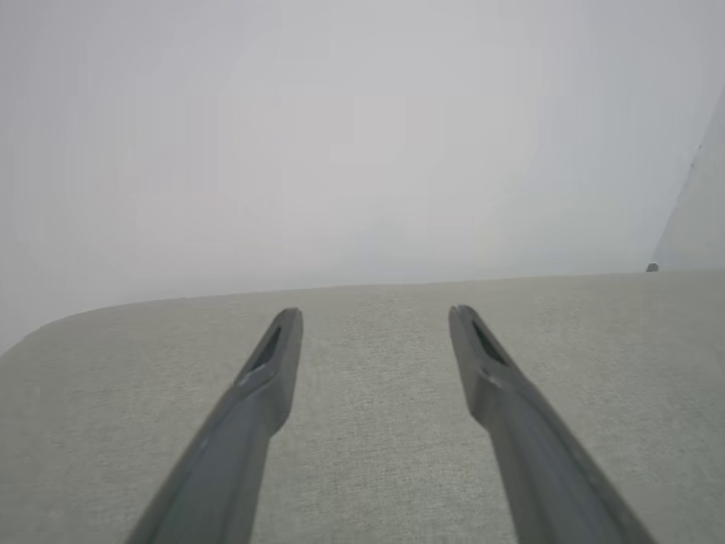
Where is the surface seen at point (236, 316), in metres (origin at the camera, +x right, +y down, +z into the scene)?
(-0.137, 0.049, 0.408)

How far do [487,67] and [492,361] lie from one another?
546 millimetres

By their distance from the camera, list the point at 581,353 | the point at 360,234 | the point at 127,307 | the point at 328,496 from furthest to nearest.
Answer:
the point at 360,234 → the point at 127,307 → the point at 581,353 → the point at 328,496

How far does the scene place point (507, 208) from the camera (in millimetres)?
623

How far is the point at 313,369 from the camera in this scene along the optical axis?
0.33 metres

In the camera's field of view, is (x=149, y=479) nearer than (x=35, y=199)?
Yes

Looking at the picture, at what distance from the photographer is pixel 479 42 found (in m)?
0.48

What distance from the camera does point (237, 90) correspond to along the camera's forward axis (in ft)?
1.55

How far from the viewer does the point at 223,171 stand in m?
0.53

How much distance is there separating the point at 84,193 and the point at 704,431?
2.403 ft

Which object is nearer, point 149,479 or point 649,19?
point 149,479

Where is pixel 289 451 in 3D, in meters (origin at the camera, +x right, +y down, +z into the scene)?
(-0.050, 0.123, 0.256)

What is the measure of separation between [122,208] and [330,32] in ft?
1.26

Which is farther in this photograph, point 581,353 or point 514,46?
point 514,46

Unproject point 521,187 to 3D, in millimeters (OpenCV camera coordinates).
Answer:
(268, -143, 609)

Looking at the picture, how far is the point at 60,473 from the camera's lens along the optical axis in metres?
0.25

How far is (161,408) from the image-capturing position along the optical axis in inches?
11.61

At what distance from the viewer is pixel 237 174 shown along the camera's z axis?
0.54m

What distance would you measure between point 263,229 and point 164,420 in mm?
346

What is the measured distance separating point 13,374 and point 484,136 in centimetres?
63.8

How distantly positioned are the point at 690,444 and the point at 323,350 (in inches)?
11.49

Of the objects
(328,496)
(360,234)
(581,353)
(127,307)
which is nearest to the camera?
(328,496)

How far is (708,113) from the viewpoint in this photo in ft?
1.95
